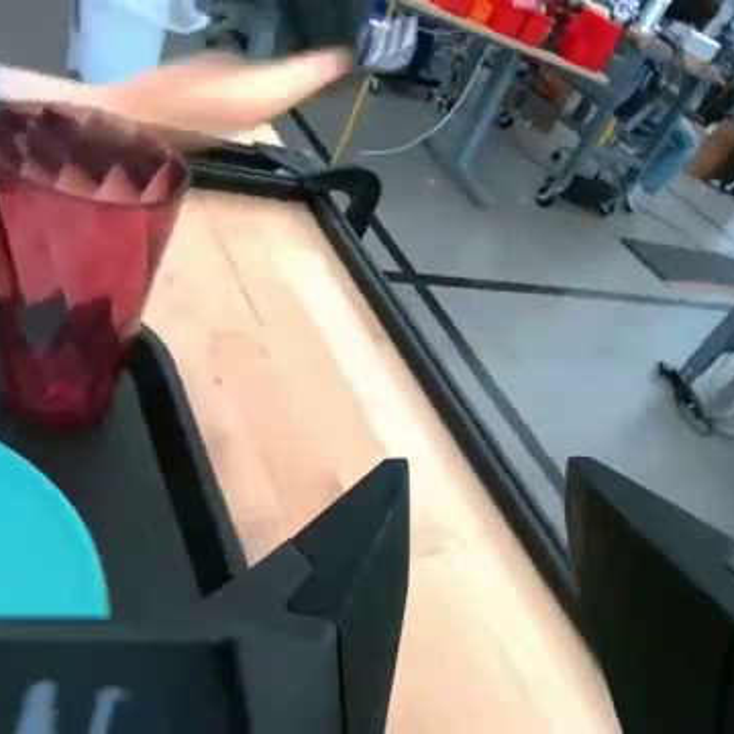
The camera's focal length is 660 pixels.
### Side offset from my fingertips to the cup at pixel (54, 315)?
left: 0.187 meters

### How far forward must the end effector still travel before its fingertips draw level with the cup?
0.208 meters

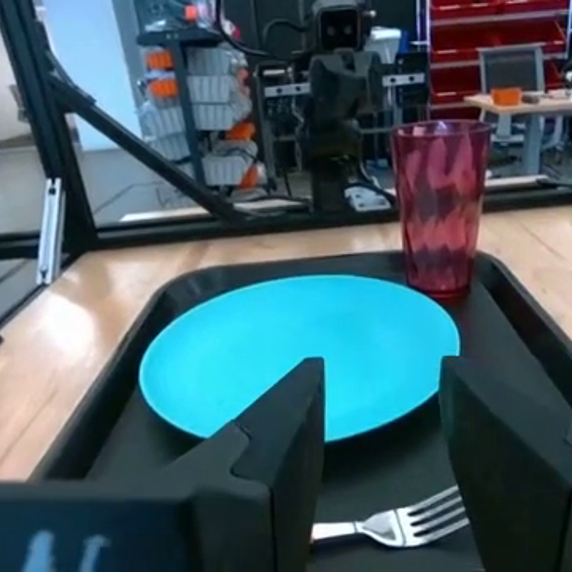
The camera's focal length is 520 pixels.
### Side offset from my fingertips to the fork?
right: 0.030 meters

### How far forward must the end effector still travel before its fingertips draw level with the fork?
0.108 meters

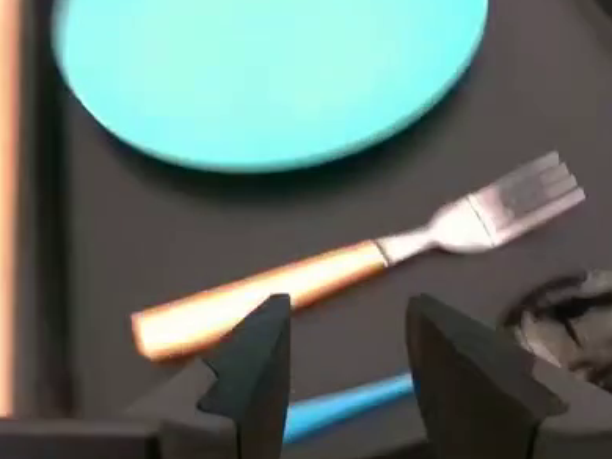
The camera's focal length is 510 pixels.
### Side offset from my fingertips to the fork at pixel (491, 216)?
right: 0.078 meters

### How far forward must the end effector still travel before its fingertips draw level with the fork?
0.122 meters

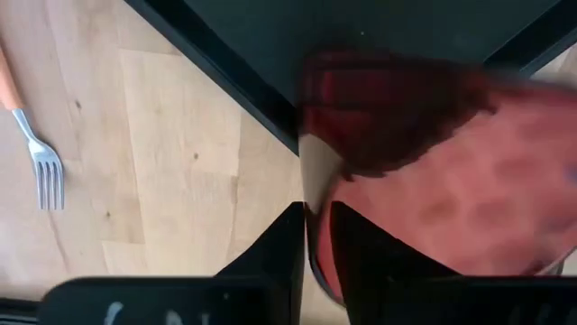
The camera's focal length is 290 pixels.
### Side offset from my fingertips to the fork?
left: 0.227 meters

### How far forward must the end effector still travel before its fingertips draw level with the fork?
0.144 meters

